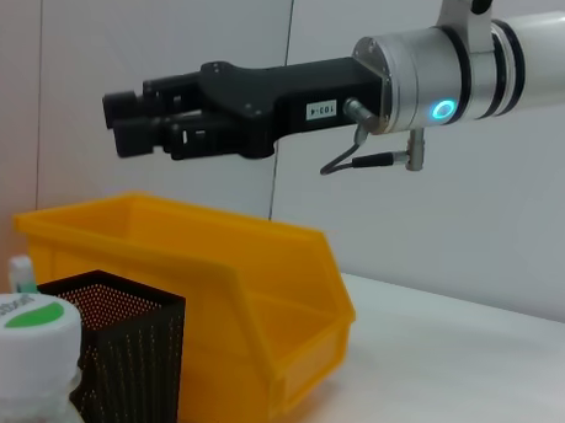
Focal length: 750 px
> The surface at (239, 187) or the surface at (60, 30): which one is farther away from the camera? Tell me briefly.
the surface at (239, 187)
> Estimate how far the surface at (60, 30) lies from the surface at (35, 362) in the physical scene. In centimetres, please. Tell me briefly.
Straight line: 44.4 cm.
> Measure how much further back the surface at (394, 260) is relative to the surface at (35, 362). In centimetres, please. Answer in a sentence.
It's 71.3 cm farther away.
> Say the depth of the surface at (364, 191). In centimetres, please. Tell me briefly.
90.0 cm from the camera.
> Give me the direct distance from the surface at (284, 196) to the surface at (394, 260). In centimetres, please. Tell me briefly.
Straight line: 15.8 cm.
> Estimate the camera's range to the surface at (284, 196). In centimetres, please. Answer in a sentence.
Its depth is about 94.4 cm.
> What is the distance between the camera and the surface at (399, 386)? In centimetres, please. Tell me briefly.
About 60.7 cm.
